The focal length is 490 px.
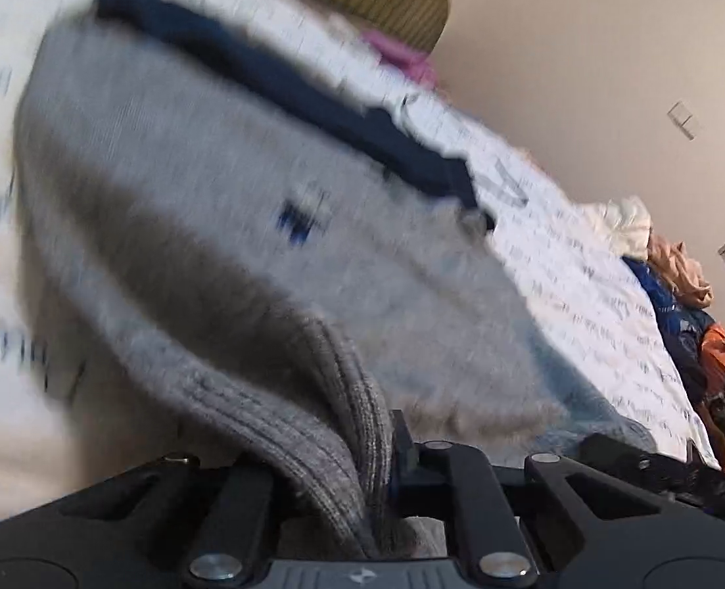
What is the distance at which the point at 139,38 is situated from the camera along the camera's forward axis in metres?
0.290

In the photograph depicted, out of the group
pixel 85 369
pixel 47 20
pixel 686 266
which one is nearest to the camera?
pixel 85 369

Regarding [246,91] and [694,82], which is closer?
[246,91]

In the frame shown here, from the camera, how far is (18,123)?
17.1cm

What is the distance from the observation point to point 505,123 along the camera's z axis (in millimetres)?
2213

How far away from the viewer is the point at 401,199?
40.5 cm

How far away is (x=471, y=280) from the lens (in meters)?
0.379

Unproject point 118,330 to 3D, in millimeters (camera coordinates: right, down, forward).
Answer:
(-66, 10, 121)

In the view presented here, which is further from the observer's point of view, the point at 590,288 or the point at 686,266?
the point at 686,266

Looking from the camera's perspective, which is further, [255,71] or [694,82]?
[694,82]

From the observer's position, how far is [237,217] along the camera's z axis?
0.771 feet

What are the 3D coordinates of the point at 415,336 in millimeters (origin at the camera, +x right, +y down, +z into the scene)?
(29, 23, 268)

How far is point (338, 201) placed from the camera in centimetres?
32.4

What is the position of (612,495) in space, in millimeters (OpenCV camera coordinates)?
(45, 36, 75)

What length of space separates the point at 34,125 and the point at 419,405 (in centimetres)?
21.6

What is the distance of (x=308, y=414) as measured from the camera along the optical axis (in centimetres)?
10.3

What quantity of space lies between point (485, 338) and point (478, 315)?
0.073ft

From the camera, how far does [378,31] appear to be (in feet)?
5.912

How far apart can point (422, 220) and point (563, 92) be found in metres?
2.095

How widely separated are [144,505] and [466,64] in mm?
2524

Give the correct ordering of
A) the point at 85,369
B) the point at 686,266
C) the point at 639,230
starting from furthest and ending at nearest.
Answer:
the point at 686,266
the point at 639,230
the point at 85,369

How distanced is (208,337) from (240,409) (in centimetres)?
4.1

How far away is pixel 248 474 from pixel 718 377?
48.51 inches
